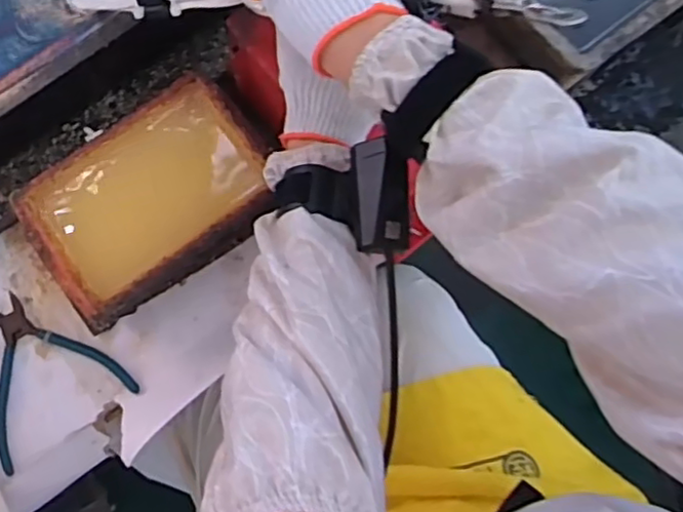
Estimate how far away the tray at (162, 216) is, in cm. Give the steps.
Edge pixels: (49, 273), (256, 131)
Actual size ≈ 22.2 cm
Size in pixels = √((256 − 49)² + (273 − 131)²) = 251 px
Focal length ≈ 650 px
Distance = focal length × actual size / size in pixels = 650 × 22.2 / 251 = 57.5 cm
